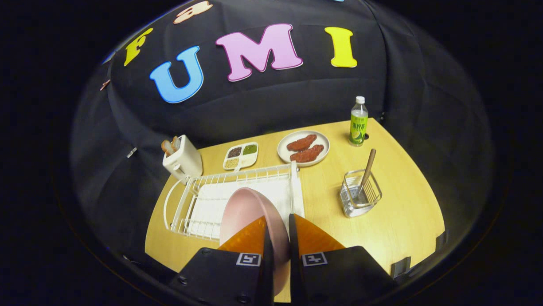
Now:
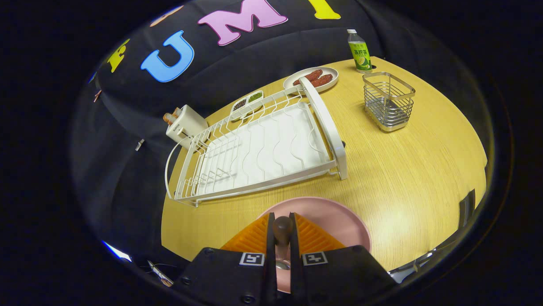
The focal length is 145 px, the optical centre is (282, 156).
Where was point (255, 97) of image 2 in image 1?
[250, 150]
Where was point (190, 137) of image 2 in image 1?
[187, 176]
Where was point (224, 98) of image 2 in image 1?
[222, 136]
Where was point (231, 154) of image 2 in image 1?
[220, 205]
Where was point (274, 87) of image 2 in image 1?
[269, 144]
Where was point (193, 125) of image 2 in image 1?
[189, 163]
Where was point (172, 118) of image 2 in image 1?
[170, 148]
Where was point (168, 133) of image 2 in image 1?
[165, 165]
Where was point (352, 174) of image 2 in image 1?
hidden
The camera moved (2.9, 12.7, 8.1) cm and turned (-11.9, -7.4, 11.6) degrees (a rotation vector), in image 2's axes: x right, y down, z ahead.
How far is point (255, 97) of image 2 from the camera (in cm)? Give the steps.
Same point in image 1: (250, 150)
Lens distortion: too large to triangulate
Depth by eye ≈ 49.4 cm
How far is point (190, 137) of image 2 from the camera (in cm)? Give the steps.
Same point in image 1: (187, 176)
Lens distortion: too large to triangulate
Depth by eye ≈ 45.2 cm
